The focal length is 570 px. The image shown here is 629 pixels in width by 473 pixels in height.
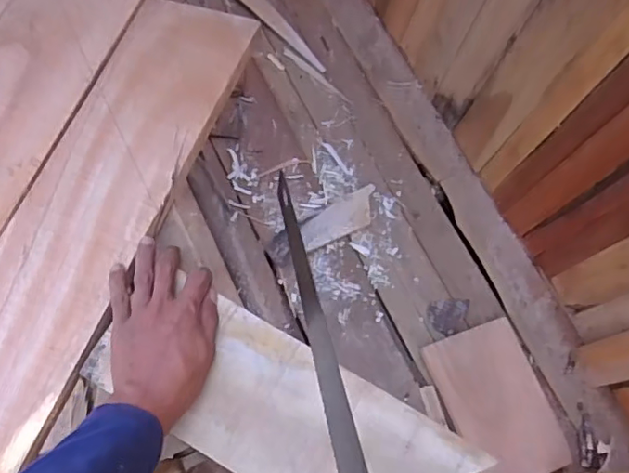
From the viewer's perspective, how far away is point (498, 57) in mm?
1243

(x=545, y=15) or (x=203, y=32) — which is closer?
(x=203, y=32)

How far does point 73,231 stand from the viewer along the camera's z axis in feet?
1.672

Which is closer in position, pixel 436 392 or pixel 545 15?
pixel 545 15

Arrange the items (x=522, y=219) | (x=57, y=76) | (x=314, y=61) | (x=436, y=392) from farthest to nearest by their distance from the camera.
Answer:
1. (x=314, y=61)
2. (x=522, y=219)
3. (x=436, y=392)
4. (x=57, y=76)

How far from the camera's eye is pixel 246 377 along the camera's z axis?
47.8 cm

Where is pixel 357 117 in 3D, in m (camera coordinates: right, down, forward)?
(0.106, -0.296, 1.461)

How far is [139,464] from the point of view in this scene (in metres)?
0.377

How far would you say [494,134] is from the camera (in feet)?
4.406

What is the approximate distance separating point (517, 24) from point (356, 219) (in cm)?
51.5

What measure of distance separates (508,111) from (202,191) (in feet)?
2.303

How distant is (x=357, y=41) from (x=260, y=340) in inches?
49.34

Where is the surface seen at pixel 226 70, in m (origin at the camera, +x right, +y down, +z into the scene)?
(-0.089, -0.167, 0.580)

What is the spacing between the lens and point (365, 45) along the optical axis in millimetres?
1571

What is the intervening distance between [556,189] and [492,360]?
379 mm

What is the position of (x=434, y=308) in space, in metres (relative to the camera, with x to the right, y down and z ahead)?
(0.272, 0.166, 1.320)

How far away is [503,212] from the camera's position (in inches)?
55.08

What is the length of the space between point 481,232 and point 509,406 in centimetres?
41.0

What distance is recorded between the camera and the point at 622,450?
123.2 centimetres

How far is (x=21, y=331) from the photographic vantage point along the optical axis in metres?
0.475

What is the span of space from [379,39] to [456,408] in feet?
3.174

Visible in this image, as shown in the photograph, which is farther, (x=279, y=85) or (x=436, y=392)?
(x=279, y=85)

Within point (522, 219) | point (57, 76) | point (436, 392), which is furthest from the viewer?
point (522, 219)
